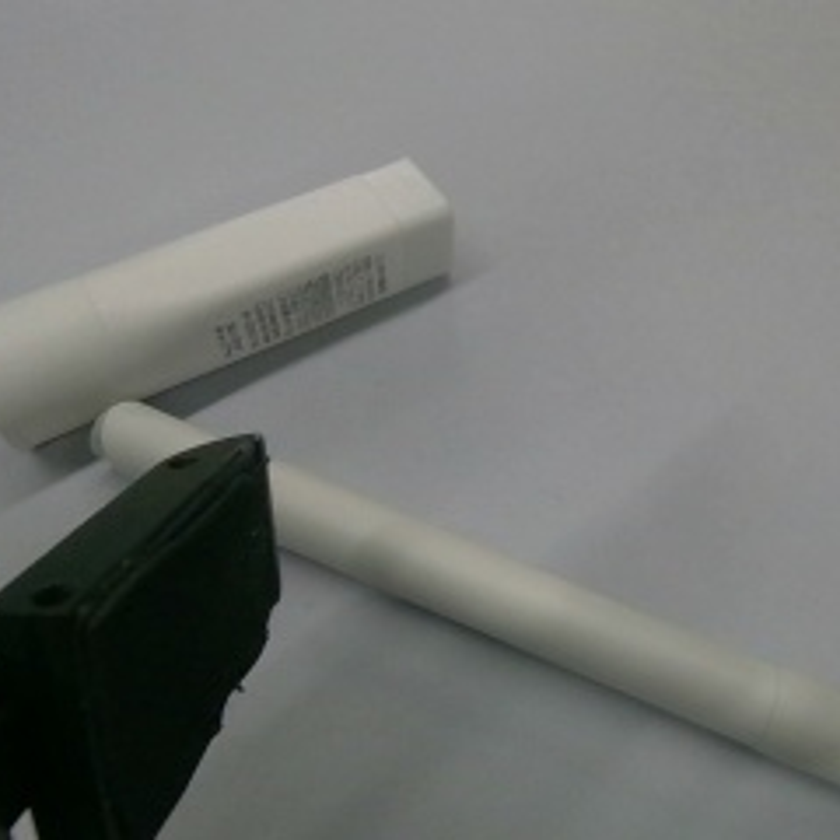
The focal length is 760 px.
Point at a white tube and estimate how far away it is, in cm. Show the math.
Position in the image: (85, 344)
Edge pixels: (186, 240), (229, 362)
Size in pixels = √((229 - 186)² + (362 - 240)²) = 129 px
Physical size ≈ 2.3 cm
Distance = focal length × physical size / size in pixels = 760 × 2.3 / 129 = 13.6 cm
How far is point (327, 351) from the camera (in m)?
0.154
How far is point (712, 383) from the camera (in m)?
0.157
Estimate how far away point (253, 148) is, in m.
0.186
